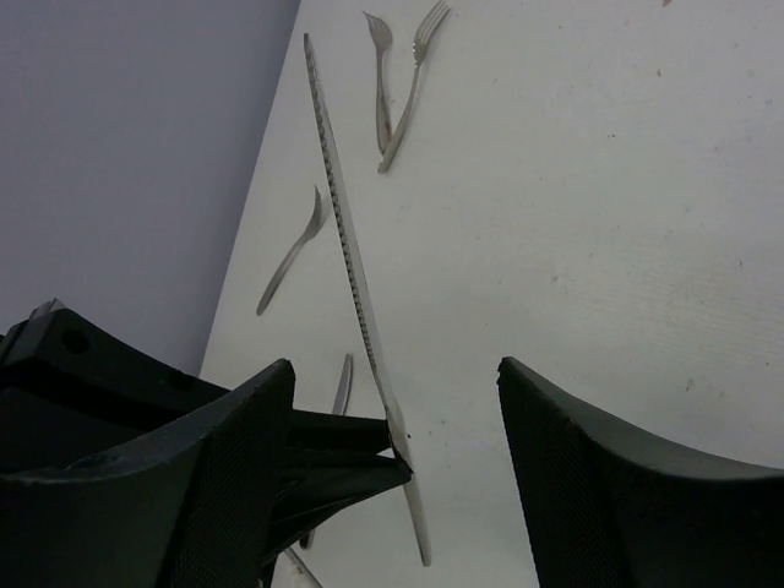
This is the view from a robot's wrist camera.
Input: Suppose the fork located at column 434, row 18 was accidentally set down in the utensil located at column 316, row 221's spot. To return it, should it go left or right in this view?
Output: right
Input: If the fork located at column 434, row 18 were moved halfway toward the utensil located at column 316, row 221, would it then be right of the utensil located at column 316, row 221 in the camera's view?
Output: yes
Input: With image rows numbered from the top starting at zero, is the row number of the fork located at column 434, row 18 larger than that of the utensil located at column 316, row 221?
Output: no
